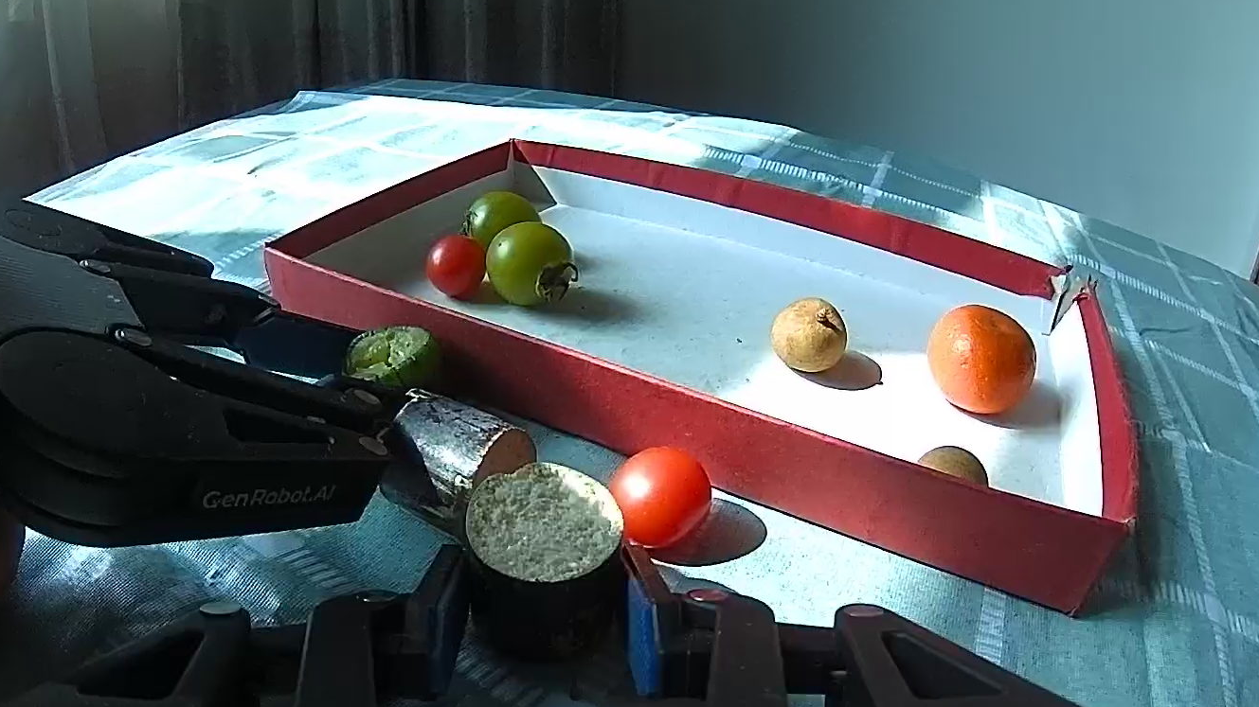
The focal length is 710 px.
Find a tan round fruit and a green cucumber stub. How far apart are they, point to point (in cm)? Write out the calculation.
Tan round fruit: at (809, 337), depth ≈ 24.0 cm
Green cucumber stub: at (404, 358), depth ≈ 21.3 cm
Difference in the image plane ≈ 13.7 cm
Depth difference = 24.0 - 21.3 = 2.7 cm
Straight-line distance = √(difference in the image plane² + depth difference²) = √(13.7² + 2.7²) = 14.0 cm
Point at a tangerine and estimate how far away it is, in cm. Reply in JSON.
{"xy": [982, 358], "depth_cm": 21.7}
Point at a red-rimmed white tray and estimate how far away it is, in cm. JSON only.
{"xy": [651, 311], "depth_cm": 28.8}
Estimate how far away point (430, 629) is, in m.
0.097
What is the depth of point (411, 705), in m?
0.140
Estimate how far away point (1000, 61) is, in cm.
80.3
